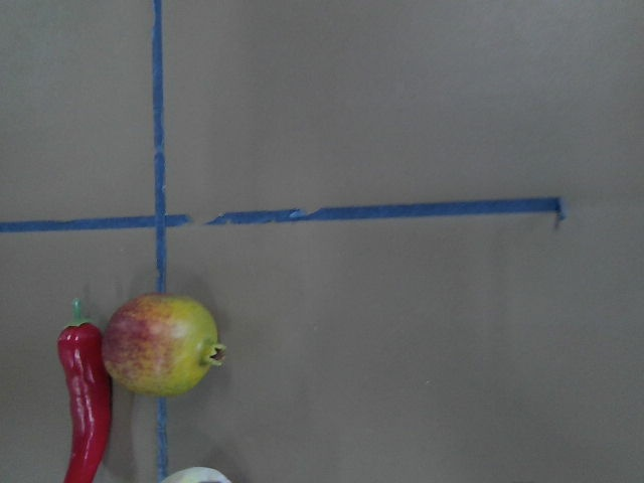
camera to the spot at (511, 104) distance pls 32.1 centimetres.
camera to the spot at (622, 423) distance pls 29.9 centimetres.
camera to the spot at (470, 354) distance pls 32.4 centimetres.
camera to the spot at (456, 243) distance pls 32.9 centimetres.
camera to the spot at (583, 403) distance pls 30.5 centimetres.
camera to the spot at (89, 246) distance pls 41.2 centimetres.
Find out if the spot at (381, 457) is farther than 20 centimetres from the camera Yes.
